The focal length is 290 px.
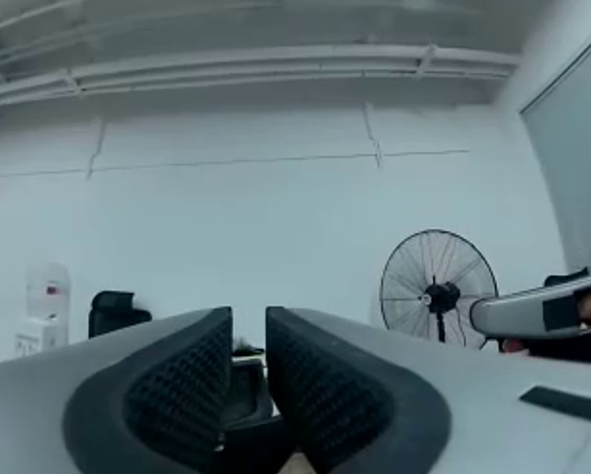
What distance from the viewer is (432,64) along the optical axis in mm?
2280

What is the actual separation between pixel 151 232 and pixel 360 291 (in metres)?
1.793

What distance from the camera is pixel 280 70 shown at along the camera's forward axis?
2.176 meters

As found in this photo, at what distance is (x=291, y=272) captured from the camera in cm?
234.8

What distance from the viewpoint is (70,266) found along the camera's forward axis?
7.284 feet

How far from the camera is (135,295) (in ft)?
7.313

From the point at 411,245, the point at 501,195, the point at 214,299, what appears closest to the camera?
the point at 411,245

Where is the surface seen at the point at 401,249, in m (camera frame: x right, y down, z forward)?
(0.744, 0.102, 2.073)

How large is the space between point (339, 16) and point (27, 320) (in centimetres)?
400.4

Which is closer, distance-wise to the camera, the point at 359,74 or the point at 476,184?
the point at 359,74

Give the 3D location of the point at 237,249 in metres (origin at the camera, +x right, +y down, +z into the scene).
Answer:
(-0.461, 0.109, 2.351)

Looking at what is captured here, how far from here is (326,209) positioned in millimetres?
2462

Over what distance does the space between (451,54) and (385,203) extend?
143.8 cm

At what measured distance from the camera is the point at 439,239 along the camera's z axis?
6.151 ft

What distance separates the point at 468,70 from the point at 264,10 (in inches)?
81.90

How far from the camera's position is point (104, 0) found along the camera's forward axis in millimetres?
2016

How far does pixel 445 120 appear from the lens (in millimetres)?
2710

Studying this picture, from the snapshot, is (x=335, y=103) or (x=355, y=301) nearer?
(x=355, y=301)

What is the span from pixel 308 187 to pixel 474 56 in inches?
76.18

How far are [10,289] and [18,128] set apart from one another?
197.2cm

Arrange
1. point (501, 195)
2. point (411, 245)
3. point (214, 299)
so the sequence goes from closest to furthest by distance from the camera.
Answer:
point (411, 245) < point (214, 299) < point (501, 195)

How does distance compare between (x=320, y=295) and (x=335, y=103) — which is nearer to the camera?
(x=320, y=295)

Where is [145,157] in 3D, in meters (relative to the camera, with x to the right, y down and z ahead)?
(-1.425, -0.721, 2.459)
